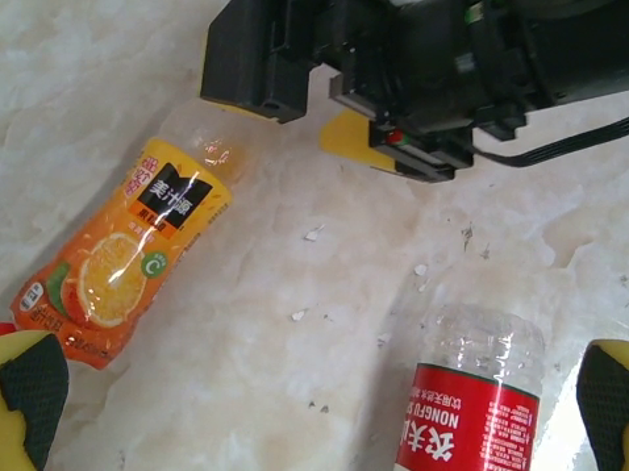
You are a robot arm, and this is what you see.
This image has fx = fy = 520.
### In the camera image, which side of the orange-capped juice bottle at (x=91, y=294), left or right, is the one farther from the gripper?
left

### Does the orange-capped juice bottle at (x=91, y=294) lie within pixel columns 0 to width / 2?
yes

